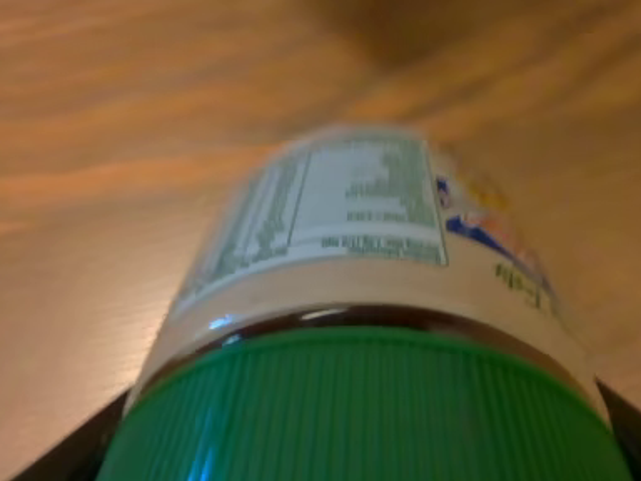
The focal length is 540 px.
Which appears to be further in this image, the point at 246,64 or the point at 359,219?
the point at 246,64

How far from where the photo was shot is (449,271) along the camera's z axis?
0.073 m

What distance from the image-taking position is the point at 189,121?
0.247 m

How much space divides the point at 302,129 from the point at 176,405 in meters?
0.196

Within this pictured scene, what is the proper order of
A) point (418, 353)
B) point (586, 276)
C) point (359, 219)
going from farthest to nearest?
point (586, 276) → point (359, 219) → point (418, 353)

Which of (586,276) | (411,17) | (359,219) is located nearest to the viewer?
(359,219)

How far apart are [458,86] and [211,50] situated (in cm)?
11.2

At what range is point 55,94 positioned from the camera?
244 mm

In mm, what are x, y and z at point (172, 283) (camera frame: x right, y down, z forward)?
(-70, 20, 262)

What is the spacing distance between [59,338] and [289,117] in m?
0.153

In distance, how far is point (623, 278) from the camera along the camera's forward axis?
0.860 ft

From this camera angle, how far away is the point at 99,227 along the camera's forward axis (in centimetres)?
25.7

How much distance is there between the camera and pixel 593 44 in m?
0.239

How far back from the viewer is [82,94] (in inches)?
9.62

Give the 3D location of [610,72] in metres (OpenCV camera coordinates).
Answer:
(0.135, -0.078, 0.242)

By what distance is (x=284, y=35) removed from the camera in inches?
9.40

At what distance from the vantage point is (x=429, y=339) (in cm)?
6.1

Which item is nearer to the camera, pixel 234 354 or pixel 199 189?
pixel 234 354

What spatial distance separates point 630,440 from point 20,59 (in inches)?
10.46

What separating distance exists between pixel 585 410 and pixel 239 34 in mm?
217

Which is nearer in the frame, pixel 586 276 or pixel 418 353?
pixel 418 353

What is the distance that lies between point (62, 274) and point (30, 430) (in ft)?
0.272

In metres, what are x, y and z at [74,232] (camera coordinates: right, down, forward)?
(-0.114, -0.004, 0.257)
